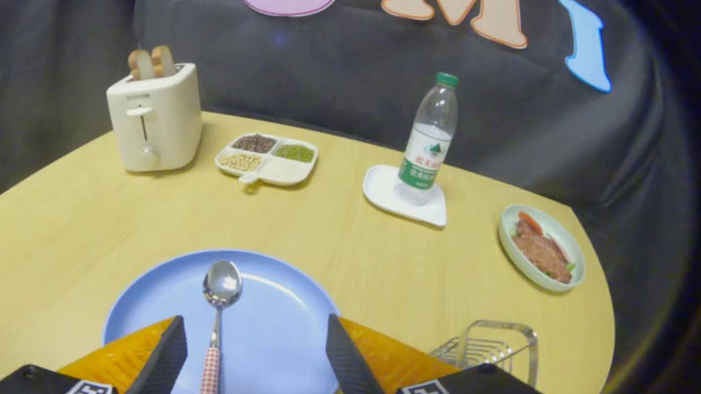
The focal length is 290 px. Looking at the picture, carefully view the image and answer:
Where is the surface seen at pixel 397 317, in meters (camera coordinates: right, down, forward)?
(0.056, 0.141, 0.285)

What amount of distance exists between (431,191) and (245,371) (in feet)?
1.383

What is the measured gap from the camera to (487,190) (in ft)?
1.867

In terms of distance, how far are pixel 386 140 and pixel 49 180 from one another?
741 mm

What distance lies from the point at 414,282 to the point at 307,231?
0.152 metres

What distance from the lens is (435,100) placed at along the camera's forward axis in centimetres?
39.0

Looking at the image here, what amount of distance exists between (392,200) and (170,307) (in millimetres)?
356

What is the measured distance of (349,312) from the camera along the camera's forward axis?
0.917 feet

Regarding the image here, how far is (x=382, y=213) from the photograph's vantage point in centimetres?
43.3

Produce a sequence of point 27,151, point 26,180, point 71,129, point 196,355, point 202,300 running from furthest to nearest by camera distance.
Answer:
1. point 71,129
2. point 27,151
3. point 26,180
4. point 202,300
5. point 196,355

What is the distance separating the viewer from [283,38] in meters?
0.589

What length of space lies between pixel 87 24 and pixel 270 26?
0.564m

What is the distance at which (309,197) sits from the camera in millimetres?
431

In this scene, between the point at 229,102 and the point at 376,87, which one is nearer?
the point at 376,87

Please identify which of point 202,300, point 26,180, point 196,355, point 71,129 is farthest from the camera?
point 71,129

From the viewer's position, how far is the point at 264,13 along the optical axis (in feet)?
1.816

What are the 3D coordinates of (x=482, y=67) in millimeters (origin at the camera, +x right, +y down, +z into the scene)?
(314, -317, 541)

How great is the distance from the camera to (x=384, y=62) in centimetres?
58.9

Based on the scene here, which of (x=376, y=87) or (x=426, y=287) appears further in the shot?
(x=376, y=87)

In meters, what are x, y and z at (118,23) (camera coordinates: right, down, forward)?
(-0.638, -0.639, 0.532)

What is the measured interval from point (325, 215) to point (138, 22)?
890mm

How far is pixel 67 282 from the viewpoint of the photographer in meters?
0.204

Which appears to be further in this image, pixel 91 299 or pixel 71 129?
pixel 71 129
